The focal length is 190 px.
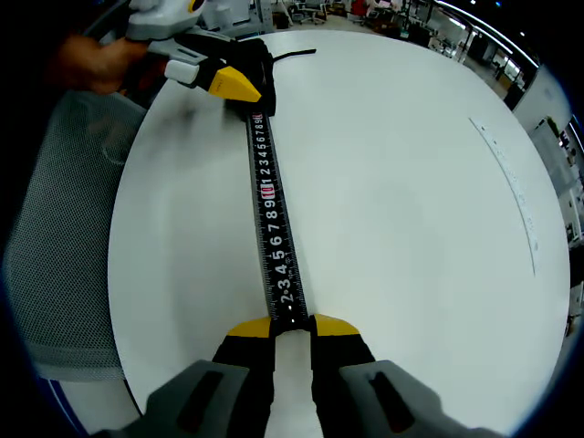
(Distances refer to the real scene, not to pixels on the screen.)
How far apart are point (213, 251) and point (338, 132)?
16.2cm

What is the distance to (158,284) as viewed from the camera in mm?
134

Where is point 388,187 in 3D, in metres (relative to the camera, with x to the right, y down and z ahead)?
(0.082, -0.034, 0.153)

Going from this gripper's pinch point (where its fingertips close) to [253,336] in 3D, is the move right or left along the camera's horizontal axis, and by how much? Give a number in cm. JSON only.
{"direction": "left", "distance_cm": 2.5}

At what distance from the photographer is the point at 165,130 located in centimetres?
20.0

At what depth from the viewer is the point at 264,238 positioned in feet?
0.415

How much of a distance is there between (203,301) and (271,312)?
60mm

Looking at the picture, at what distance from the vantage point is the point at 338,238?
0.141 metres

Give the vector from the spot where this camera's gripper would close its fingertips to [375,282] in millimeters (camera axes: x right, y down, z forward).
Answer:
(55, -20, 4)

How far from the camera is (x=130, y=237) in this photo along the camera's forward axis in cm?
15.0

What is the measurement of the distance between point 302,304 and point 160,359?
0.146 metres

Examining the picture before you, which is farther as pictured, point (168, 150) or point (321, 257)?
point (168, 150)

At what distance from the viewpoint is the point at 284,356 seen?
0.375ft

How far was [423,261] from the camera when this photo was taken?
0.430 feet

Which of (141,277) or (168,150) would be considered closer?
(141,277)

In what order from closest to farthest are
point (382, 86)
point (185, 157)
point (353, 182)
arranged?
point (353, 182) < point (185, 157) < point (382, 86)

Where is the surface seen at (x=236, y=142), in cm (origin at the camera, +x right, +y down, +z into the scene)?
(-6.0, -8.5, 17.8)

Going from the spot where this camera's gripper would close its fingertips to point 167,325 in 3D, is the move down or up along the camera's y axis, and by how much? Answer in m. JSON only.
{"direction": "down", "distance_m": 0.023}

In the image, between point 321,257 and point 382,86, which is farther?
point 382,86

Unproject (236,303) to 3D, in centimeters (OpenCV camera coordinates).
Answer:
(-4.3, 5.7, 12.8)

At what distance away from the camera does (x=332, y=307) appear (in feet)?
0.412

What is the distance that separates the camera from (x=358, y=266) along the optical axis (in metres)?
0.134

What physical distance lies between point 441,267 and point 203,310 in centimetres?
19.9

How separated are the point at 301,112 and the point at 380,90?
0.437ft

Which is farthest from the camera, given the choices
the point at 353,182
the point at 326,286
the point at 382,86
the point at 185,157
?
the point at 382,86

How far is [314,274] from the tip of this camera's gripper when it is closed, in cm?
3.0
